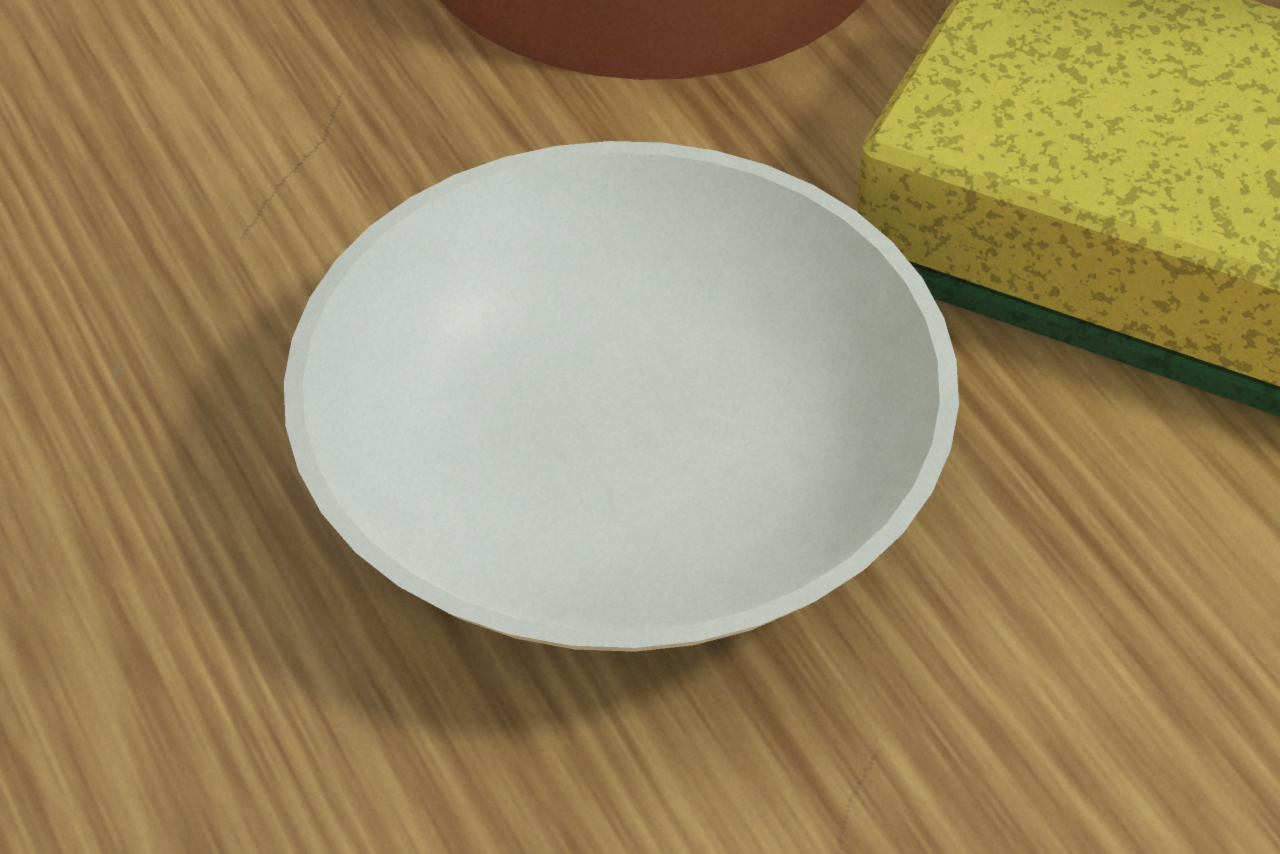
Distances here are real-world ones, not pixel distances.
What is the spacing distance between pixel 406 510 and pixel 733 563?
0.173 ft

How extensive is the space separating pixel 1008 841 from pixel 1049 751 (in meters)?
0.017

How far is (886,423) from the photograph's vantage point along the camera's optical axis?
382 mm

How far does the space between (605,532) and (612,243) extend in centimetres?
5.8

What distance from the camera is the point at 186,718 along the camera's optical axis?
1.186ft

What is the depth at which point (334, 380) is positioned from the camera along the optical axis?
0.382m

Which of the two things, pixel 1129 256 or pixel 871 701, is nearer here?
pixel 871 701

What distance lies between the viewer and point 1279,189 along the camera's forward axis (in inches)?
15.43

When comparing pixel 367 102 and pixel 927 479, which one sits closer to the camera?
pixel 927 479

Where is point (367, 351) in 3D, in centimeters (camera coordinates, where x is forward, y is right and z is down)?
(39.1, -4.5, -1.2)

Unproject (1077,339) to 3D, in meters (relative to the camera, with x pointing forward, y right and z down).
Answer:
(0.408, 0.075, -0.015)

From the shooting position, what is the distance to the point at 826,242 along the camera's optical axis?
15.76 inches

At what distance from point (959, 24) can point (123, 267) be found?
0.509 ft

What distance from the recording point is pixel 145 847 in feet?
1.139

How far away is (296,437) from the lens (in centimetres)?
36.7

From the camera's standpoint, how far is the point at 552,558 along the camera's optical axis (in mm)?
376

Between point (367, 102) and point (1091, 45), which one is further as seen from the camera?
point (367, 102)
